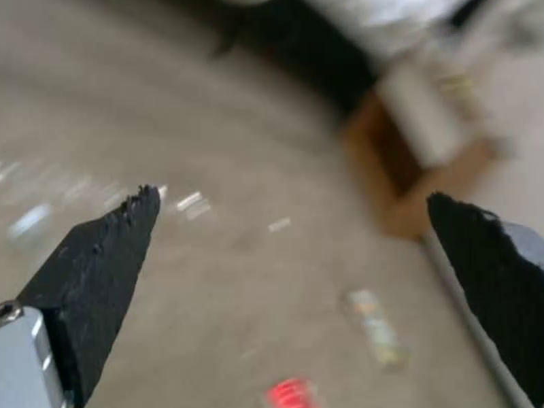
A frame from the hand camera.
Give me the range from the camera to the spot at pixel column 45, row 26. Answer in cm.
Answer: 75.0 cm.
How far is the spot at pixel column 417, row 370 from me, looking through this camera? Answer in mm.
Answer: 1003 mm.
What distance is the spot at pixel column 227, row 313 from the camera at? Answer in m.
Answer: 0.672 m.
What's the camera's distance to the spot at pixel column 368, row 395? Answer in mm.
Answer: 813 mm.
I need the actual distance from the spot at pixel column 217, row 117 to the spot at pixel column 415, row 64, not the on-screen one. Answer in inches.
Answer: 30.1 in.
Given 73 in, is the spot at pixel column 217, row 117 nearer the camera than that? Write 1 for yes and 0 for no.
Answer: 1
